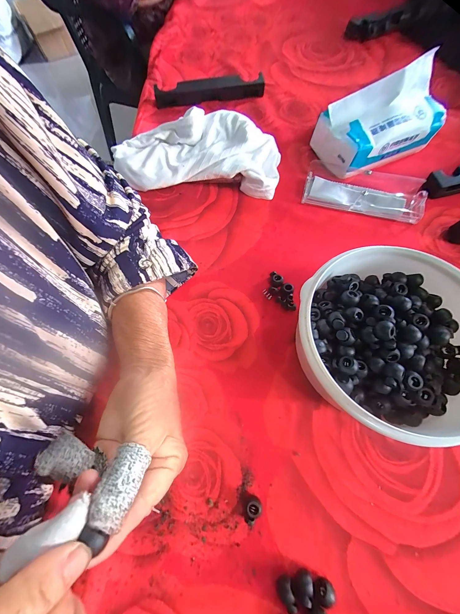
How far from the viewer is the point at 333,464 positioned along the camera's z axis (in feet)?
0.747

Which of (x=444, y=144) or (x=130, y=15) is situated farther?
(x=130, y=15)

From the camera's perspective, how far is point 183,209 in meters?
0.337

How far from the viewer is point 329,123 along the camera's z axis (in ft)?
1.089

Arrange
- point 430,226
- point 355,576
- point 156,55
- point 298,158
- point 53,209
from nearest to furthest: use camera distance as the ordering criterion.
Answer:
1. point 53,209
2. point 355,576
3. point 430,226
4. point 298,158
5. point 156,55

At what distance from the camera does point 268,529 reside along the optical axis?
0.210m

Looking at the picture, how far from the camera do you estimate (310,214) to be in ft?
1.089

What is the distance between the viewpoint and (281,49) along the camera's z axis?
0.493 m

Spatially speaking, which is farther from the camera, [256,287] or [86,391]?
[256,287]

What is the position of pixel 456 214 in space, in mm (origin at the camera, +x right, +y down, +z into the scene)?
(299, -123, 320)

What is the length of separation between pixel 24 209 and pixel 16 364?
10.4cm

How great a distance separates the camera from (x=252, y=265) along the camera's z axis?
0.309 metres

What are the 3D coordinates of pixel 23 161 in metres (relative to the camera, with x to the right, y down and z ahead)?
(-0.131, -0.092, 0.147)

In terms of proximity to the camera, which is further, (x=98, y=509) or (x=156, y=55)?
(x=156, y=55)

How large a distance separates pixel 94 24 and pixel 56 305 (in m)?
0.881

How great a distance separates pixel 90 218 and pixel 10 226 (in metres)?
0.052

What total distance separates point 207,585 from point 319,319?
9.35 inches

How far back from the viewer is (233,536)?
0.209 m

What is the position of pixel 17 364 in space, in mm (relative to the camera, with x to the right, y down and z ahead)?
(-147, 40, 163)

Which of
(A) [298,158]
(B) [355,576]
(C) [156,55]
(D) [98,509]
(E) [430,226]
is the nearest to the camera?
(D) [98,509]

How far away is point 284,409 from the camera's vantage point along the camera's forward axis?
24.5cm

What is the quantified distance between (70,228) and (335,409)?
0.956ft

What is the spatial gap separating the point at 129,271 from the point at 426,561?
14.09 inches
